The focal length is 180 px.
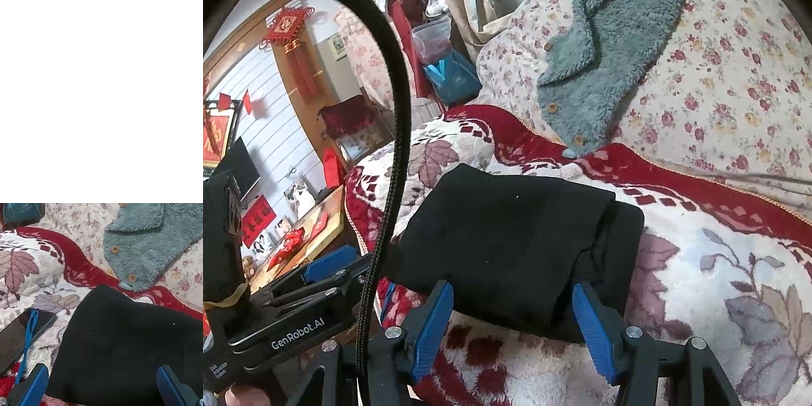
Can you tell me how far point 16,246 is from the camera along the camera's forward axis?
1.523 feet

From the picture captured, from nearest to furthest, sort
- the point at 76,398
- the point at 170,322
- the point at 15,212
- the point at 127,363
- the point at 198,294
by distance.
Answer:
the point at 76,398, the point at 127,363, the point at 170,322, the point at 198,294, the point at 15,212

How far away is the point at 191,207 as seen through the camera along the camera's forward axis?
467 millimetres

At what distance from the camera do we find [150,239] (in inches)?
20.50

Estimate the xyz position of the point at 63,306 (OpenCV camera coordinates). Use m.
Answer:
(-0.081, 0.004, 0.375)

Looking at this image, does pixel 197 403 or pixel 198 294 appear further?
pixel 198 294

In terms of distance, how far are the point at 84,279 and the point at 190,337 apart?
40.4 cm

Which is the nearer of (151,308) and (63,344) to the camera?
(63,344)

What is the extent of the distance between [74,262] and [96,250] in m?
0.097

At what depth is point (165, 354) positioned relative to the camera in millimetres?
193

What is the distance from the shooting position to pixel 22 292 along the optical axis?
41.3 cm

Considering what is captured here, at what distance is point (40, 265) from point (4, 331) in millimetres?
240

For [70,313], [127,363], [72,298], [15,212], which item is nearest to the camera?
[127,363]

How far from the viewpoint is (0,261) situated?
385 mm

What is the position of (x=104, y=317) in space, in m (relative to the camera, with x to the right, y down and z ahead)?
(0.004, 0.015, 0.205)

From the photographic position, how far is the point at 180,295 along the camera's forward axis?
496 millimetres

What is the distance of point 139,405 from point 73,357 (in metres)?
0.084

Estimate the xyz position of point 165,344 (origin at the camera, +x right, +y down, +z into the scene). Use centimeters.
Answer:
(7.8, 4.7, 20.2)

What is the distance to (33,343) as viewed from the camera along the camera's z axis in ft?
0.882

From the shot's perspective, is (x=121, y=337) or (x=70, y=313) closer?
(x=121, y=337)

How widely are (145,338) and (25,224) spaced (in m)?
1.041

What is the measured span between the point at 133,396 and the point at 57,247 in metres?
0.509

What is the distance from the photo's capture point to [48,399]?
0.185 m
